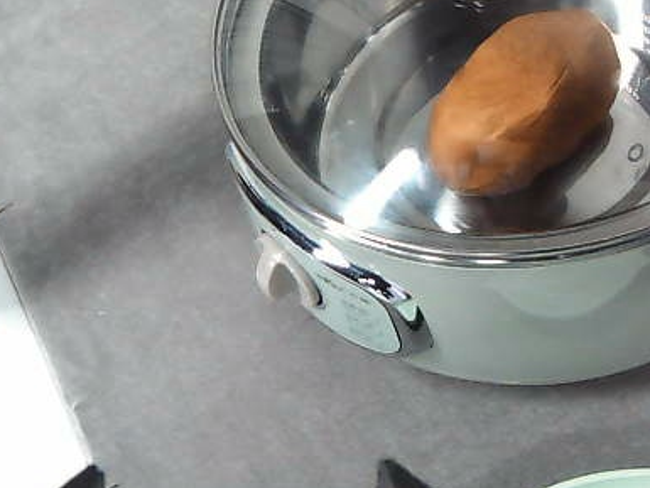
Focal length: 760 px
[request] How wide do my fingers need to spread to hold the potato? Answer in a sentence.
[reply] To fit around the potato, the fingers should spread 2.3 in.
